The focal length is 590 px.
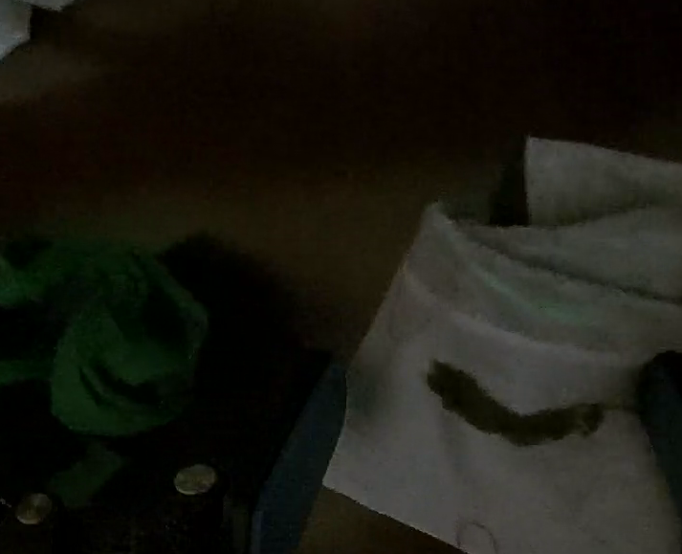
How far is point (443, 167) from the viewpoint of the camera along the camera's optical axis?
135 millimetres

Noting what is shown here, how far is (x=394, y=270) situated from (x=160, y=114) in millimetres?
94

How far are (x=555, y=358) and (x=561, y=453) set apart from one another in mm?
22

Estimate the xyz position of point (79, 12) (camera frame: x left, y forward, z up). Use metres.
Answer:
(0.111, 0.203, 0.098)

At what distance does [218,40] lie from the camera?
167 millimetres

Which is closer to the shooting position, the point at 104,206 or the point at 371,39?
the point at 371,39

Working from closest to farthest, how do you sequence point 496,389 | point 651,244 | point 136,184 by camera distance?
point 651,244, point 496,389, point 136,184

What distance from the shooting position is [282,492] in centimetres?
9.1

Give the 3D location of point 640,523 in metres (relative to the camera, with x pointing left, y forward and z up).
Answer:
(-0.060, 0.106, -0.055)

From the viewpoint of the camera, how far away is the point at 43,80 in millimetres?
213

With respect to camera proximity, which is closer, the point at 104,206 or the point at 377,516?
the point at 377,516

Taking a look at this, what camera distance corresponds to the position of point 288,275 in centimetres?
15.6

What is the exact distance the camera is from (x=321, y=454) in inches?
4.55

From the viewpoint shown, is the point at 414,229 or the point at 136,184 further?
the point at 136,184

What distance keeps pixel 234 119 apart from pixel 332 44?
36 millimetres

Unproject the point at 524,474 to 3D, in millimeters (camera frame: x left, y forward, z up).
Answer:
(-37, 118, -43)

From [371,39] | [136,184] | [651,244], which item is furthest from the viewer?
[136,184]

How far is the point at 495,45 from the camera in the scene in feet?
0.418

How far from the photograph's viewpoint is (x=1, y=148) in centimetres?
22.8

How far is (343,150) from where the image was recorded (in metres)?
0.147

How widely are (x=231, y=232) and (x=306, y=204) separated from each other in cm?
2.6

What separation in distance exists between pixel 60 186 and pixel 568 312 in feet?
0.606

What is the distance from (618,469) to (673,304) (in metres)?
0.037
